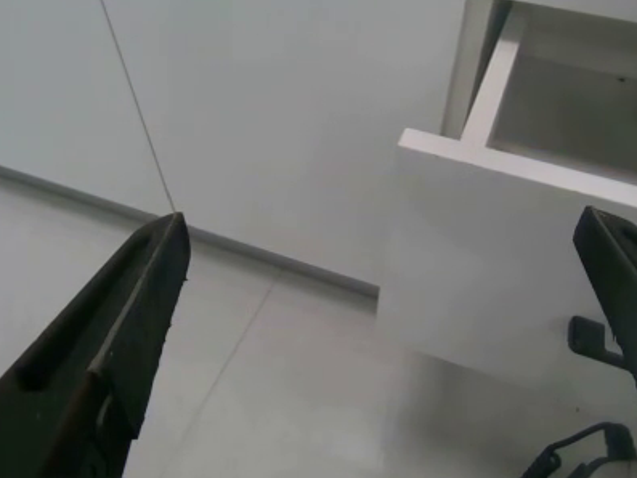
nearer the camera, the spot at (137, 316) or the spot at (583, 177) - The spot at (137, 316)
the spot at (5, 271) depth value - 34.0 inches
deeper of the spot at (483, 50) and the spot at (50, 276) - The spot at (50, 276)
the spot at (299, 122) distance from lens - 22.4 inches
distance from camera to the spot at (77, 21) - 23.4 inches
